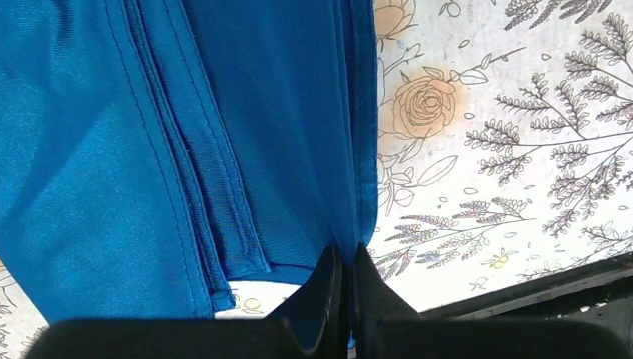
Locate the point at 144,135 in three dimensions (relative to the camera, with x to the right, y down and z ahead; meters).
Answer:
(-0.064, -0.016, 0.167)

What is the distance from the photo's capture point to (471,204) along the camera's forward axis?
0.647 feet

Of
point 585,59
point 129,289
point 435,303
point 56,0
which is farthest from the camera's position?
point 435,303

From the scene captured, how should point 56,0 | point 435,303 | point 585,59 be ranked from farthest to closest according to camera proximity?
point 435,303 > point 585,59 > point 56,0

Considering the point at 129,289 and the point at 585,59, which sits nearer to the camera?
the point at 585,59

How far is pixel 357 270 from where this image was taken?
114 millimetres

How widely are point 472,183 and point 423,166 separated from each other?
0.026 metres

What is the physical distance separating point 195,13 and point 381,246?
0.126 metres

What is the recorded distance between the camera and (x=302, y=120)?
0.143 metres

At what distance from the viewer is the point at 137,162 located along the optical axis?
172mm

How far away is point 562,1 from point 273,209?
0.139 metres

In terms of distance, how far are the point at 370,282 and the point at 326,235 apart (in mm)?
56

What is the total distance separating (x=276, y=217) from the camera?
0.179 metres

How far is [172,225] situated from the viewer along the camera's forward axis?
0.185 meters

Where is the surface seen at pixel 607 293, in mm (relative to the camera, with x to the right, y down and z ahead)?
(172, 67, 234)

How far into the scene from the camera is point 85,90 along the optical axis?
0.160 meters

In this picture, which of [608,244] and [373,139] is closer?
[373,139]

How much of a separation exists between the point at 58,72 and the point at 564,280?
0.255 m

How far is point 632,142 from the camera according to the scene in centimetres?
18.8

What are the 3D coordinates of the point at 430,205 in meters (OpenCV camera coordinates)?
(0.053, 0.012, 0.195)

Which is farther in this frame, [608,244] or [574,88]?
[608,244]

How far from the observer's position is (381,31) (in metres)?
0.158
